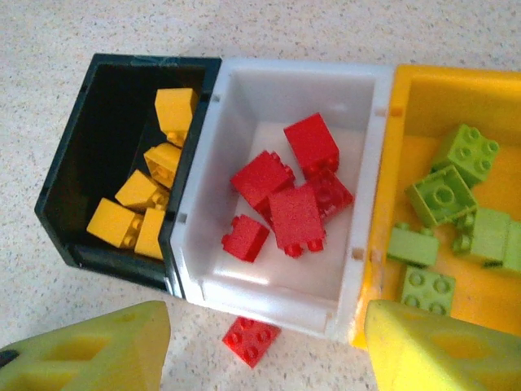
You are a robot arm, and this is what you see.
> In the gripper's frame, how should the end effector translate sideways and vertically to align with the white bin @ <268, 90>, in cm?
It's 0.3 centimeters right and 3.9 centimeters up in the gripper's frame.
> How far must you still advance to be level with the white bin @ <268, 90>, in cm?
Still 18.4 centimeters.
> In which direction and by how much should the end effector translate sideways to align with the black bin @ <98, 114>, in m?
Maybe 0.143 meters left.
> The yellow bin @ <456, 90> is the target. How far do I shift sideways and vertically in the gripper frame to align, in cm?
Go 11.8 centimeters right and 4.6 centimeters up.
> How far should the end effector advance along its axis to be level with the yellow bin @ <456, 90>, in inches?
Still 5.4 inches.
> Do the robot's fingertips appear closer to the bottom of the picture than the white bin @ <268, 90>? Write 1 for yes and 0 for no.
1.
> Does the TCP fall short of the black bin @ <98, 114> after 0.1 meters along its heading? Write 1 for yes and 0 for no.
1
